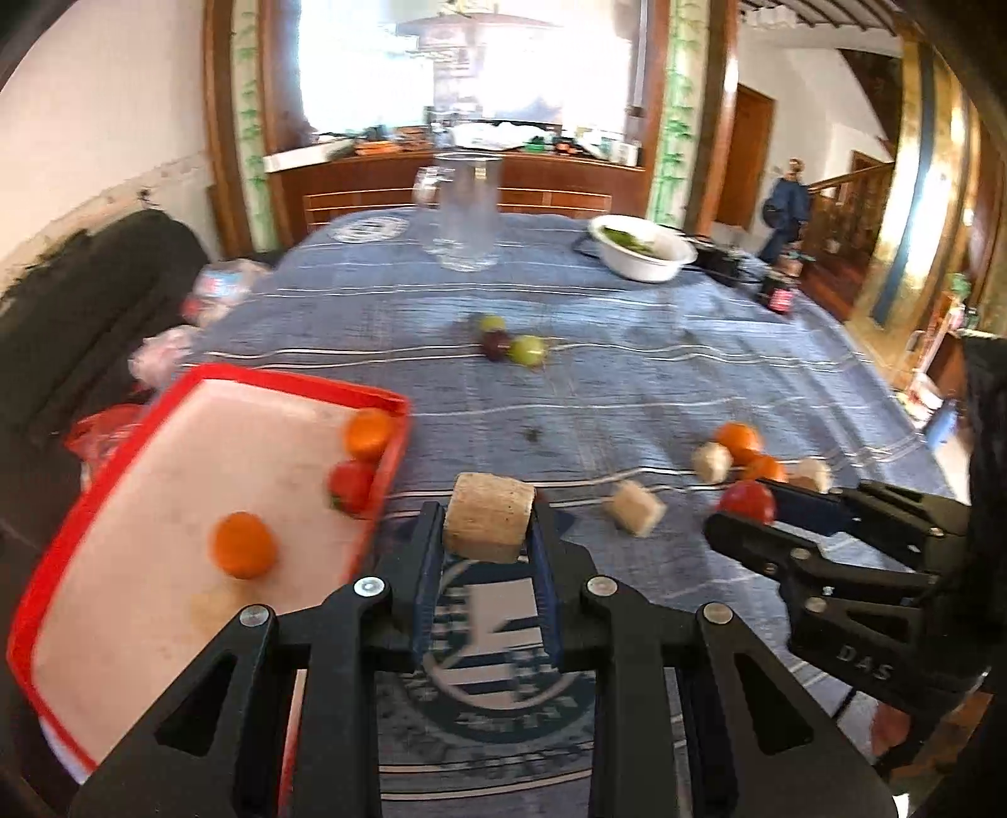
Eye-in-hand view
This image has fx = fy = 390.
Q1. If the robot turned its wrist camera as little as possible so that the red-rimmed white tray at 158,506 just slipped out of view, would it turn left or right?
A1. right

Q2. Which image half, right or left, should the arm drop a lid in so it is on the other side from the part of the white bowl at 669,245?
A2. left

